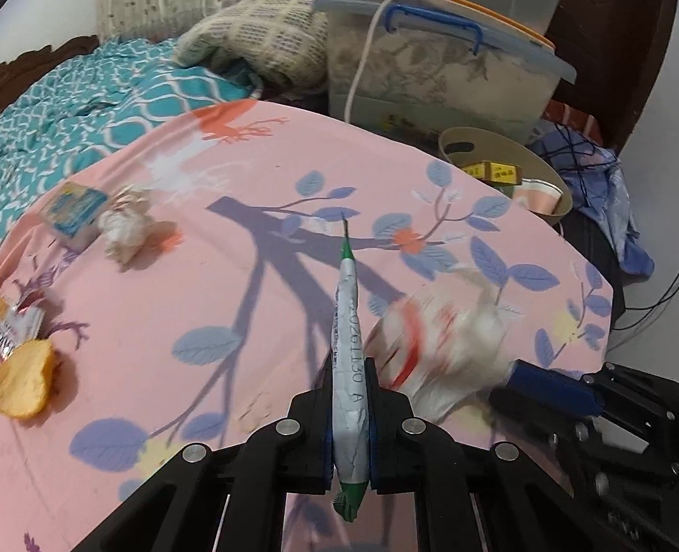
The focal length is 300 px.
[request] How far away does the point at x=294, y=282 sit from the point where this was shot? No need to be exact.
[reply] 20 centimeters.
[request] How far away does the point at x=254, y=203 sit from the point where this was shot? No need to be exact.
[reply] 26 centimeters.
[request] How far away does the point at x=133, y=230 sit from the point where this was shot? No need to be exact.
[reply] 19 centimeters.
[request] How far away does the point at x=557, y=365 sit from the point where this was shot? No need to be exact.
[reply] 17 centimeters.
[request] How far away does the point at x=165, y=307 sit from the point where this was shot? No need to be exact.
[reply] 19 centimeters.
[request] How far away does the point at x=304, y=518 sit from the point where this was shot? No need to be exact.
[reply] 11 centimeters.
